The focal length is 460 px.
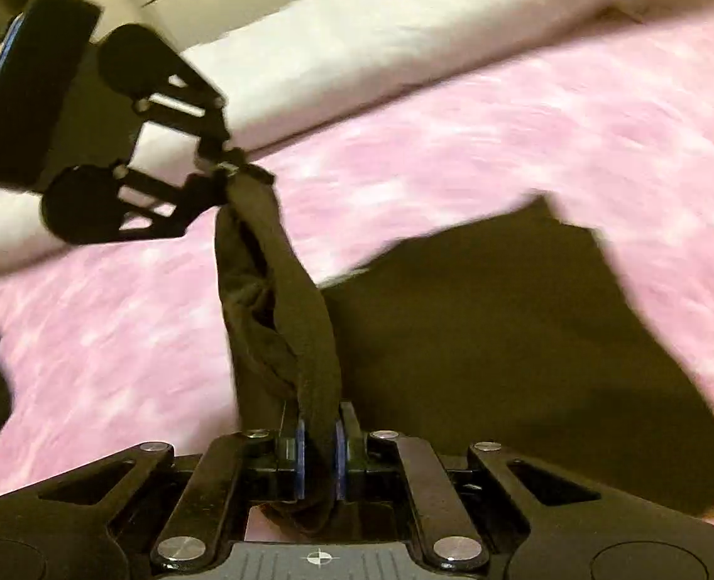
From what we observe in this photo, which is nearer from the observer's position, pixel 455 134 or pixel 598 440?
pixel 598 440

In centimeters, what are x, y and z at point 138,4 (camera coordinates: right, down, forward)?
(-81.6, -113.2, 143.4)

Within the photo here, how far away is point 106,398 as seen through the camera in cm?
46.4

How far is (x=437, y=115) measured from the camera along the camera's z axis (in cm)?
56.2

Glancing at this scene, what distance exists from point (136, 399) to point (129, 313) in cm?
14.7

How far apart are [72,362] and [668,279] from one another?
0.67 m

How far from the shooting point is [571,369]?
0.30 metres

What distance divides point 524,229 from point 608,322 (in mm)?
117

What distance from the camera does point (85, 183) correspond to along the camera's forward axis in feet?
0.61

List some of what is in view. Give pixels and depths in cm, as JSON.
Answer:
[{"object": "white quilted bolster", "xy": [383, 29], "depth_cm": 59.1}, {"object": "garment", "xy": [539, 342], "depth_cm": 32.6}]

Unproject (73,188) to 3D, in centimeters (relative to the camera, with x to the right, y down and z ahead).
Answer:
(-12.8, -4.7, 18.2)

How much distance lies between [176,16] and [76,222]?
1.76m

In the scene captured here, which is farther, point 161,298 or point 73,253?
point 73,253

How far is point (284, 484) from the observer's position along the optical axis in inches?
3.57

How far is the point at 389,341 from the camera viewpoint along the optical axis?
0.37m

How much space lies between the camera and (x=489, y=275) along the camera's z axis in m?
0.38

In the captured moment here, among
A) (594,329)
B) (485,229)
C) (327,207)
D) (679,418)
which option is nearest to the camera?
(679,418)

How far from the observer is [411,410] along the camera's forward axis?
1.081 ft
